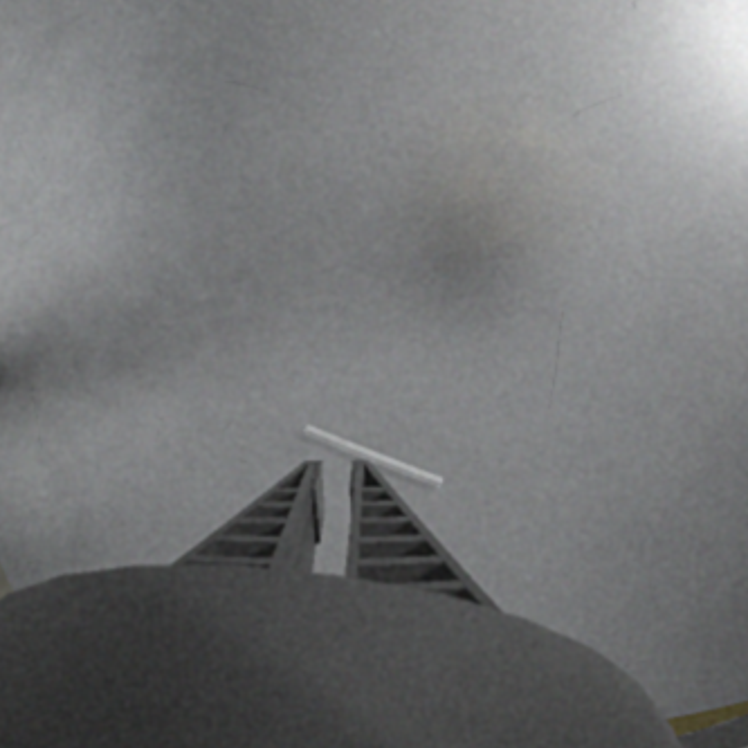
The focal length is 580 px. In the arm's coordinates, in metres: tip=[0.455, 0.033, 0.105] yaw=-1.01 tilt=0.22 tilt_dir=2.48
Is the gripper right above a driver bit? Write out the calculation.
Driver bit: pixel (371, 454)
Spot straight below the gripper: (405, 356)
Gap right in the picture: about -0.015 m
Gap up in the picture: about -0.045 m
Picture right, in the arm's axes = (cos(yaw), sin(yaw)) = (cos(-1.01), sin(-1.01)) = (0.532, -0.847)
Picture up, in the arm's axes = (-sin(yaw), cos(yaw)) = (0.847, 0.532)
Move = gap right * picture right + gap up * picture up = -0.015 * (0.532, -0.847) + (-0.045) * (0.847, 0.532) = (-0.046, -0.011) m
New position = tip + move = (0.455, 0.033) + (-0.046, -0.011) = (0.409, 0.022) m
Distance to move = sqrt((-0.046)^2 + (-0.011)^2) = 0.047 m
Lined up (within 0.02 m)? 0.047 >= 0.02, so no
